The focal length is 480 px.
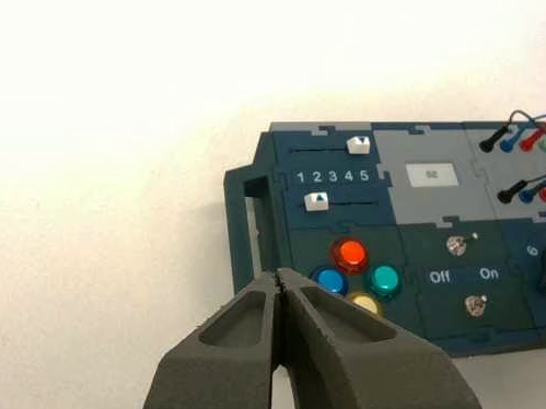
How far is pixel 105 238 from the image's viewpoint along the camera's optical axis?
458mm

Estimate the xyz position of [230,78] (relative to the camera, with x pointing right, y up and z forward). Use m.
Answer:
(-0.052, 0.154, 0.575)

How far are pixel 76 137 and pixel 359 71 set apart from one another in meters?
0.358

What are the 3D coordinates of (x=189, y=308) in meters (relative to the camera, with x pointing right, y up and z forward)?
(-0.079, -0.099, 0.444)

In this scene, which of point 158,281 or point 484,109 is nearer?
point 158,281

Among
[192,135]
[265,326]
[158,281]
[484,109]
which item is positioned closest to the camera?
[265,326]

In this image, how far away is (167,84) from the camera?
55.3 centimetres

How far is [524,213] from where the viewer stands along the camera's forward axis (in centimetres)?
45.5

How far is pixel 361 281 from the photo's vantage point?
39.5 cm

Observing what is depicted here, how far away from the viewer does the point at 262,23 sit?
0.624 m

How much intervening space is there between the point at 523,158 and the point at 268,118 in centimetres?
27.1

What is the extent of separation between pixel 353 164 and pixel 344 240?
0.260ft

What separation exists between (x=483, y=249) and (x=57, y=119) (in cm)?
44.8

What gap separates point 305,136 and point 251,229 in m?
0.111

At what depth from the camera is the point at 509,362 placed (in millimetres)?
482

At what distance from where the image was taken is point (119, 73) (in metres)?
0.547

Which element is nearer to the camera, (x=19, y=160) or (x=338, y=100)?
(x=19, y=160)

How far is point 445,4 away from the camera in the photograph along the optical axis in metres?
0.710

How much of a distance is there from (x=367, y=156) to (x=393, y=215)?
2.45 inches

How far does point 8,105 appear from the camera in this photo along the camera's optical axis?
19.73 inches

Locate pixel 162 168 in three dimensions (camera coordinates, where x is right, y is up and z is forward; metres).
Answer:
(-0.119, 0.038, 0.504)

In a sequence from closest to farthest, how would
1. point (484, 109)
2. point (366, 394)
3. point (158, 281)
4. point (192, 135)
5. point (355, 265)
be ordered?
point (366, 394), point (355, 265), point (158, 281), point (192, 135), point (484, 109)

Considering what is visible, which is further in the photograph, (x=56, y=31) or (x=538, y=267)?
(x=56, y=31)
